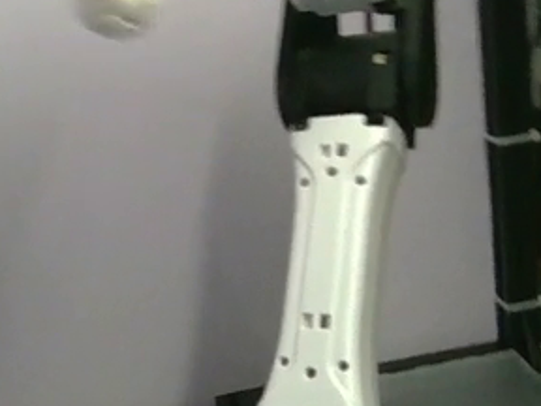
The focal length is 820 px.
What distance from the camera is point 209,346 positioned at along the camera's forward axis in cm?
77.7

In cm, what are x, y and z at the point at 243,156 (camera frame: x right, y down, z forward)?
(-2.7, -4.1, 73.4)

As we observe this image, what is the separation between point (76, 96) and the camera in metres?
0.689

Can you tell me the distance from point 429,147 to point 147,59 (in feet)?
0.872

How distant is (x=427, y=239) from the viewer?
79.1 cm

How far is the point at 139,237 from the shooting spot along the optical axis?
2.411ft

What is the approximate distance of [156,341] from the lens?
76.5 centimetres

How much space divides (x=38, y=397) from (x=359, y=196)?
1.406 ft

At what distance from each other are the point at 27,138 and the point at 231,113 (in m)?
0.180

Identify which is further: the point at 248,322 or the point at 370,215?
the point at 248,322

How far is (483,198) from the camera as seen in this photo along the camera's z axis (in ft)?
2.586

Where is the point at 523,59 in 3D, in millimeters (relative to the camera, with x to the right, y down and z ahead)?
(209, -121, 729)

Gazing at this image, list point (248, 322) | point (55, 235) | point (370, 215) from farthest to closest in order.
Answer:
point (248, 322)
point (55, 235)
point (370, 215)

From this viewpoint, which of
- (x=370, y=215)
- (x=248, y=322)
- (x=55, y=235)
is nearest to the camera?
(x=370, y=215)

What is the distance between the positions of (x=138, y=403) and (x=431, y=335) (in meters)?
0.292

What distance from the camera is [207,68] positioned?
0.706 metres

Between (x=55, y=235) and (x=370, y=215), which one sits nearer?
(x=370, y=215)

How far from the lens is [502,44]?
28.54 inches

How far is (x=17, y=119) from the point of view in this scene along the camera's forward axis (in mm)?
684

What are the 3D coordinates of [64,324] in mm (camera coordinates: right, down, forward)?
(-193, 113, 743)

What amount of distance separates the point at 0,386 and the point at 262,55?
39.0cm

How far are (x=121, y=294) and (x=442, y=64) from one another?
35.1 cm
